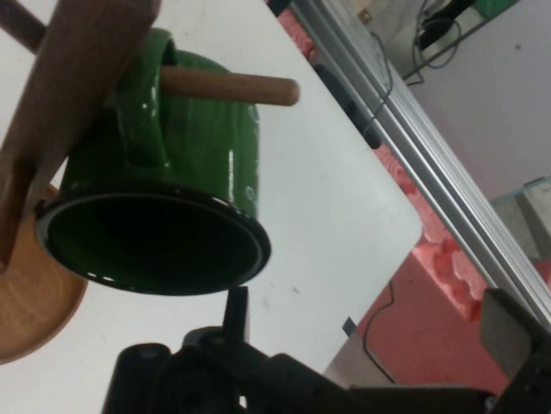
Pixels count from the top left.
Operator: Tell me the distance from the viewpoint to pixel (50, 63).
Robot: 0.160 metres.
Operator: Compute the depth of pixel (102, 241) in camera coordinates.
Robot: 0.240 metres.
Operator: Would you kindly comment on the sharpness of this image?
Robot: Somewhat soft and slightly blurry
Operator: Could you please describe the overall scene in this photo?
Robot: A green mug with a dark rim hangs by its handle from a wooden peg above a white table, with a round wooden item partly visible at the left. Black gripper parts show along the bottom edge. In the background there is a metal rail, some cables and reddish-pink material.
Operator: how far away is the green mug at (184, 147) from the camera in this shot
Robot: 0.192 metres.
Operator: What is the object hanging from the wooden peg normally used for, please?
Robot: Drinking beverages
